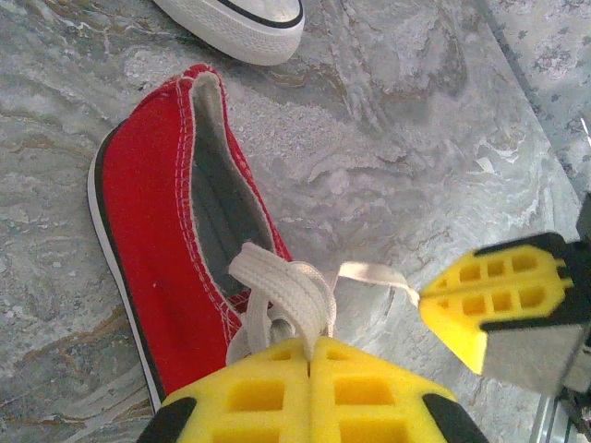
Q: what depth is the spot at column 419, row 275 at
Reply in plain English.
A: The spot at column 419, row 275 lies at roughly 28.7cm from the camera.
Q: Find the distance between the spot at column 94, row 290 and the camera. Reply in plain English.
A: Looking through the camera, the spot at column 94, row 290 is about 15.6cm away.
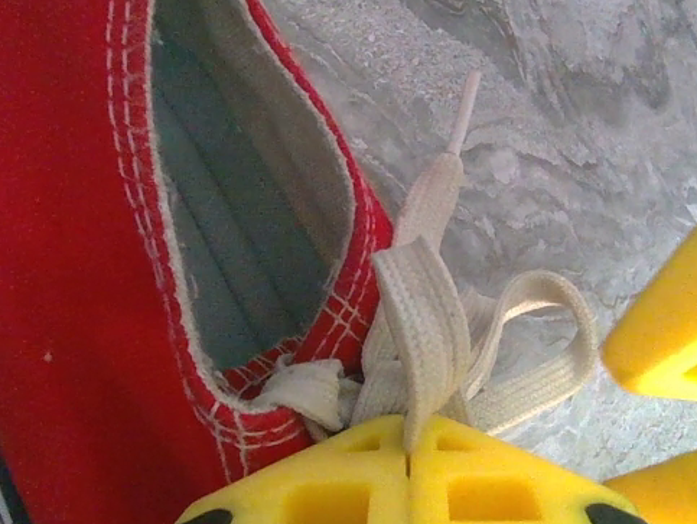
Q: what depth is the spot at column 592, row 231 at
Reply in plain English.
A: The spot at column 592, row 231 lies at roughly 27.3cm from the camera.
Q: Find the distance between the spot at column 423, row 147 and the camera. Reply in plain English.
A: Looking through the camera, the spot at column 423, row 147 is about 20.7cm away.
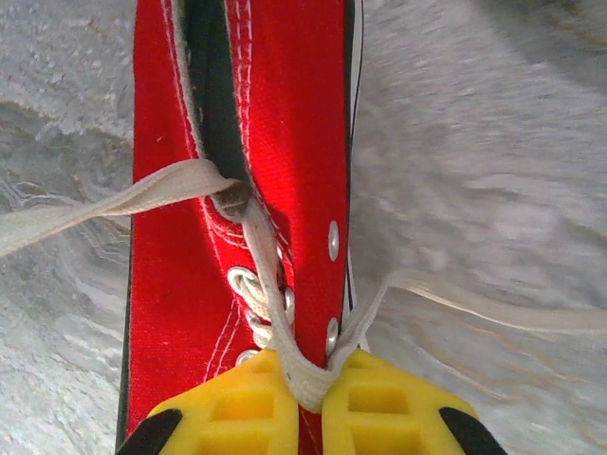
Q: what depth is the spot at column 534, row 324 at
Reply in plain English.
A: The spot at column 534, row 324 lies at roughly 14.7cm from the camera.
Q: Find the distance between the spot at column 538, row 205 and the camera. Reply in plain English.
A: Looking through the camera, the spot at column 538, row 205 is about 14.8cm away.
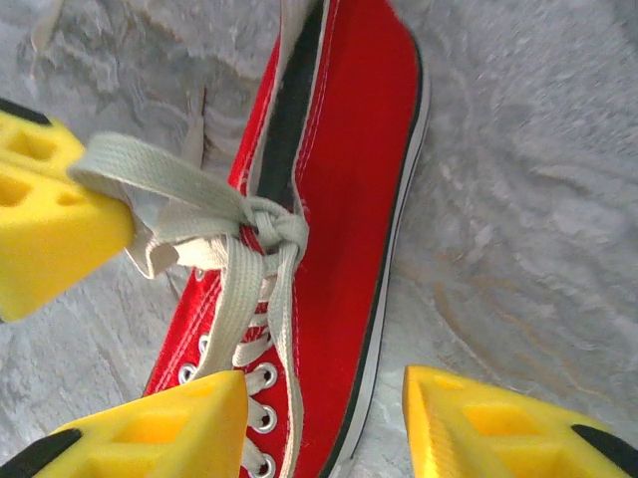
Q: what depth is the spot at column 314, row 456 at
Reply in plain English.
A: The spot at column 314, row 456 lies at roughly 13.9cm from the camera.
Q: Find the distance between the spot at column 211, row 396 and the camera. Reply in plain English.
A: Looking through the camera, the spot at column 211, row 396 is about 7.6cm away.
